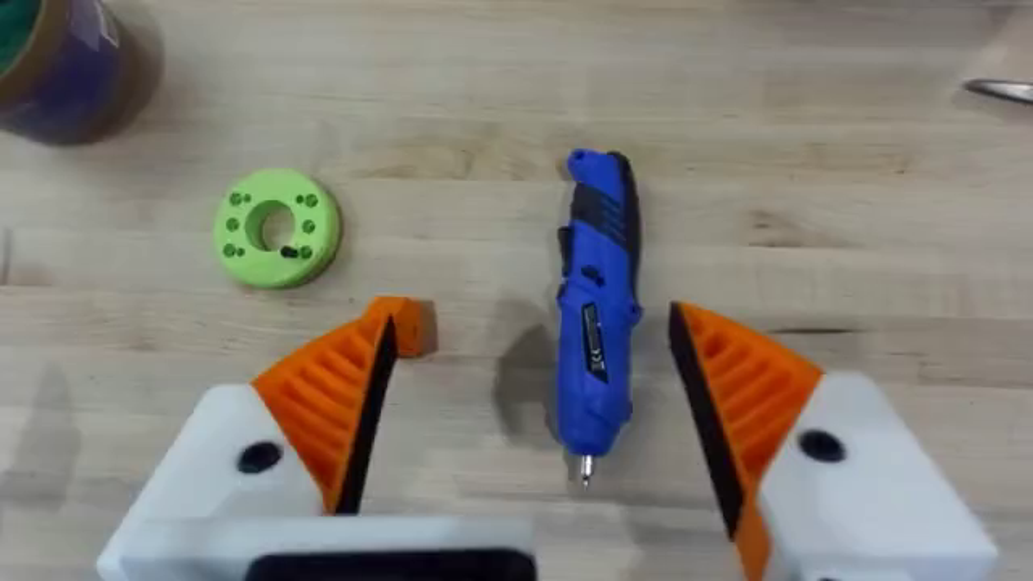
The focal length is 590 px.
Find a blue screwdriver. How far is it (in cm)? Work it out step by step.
Pixel: (601, 236)
Edge pixels: (599, 152), (599, 455)
Size in pixels = 455 - 152 = 303 px
Real size ≈ 19.8 cm
Distance from the camera = focal length × real size / size in pixels = 590 × 19.8 / 303 = 38.6 cm
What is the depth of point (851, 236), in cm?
41.0
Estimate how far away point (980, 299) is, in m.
0.398
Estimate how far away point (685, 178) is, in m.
0.425
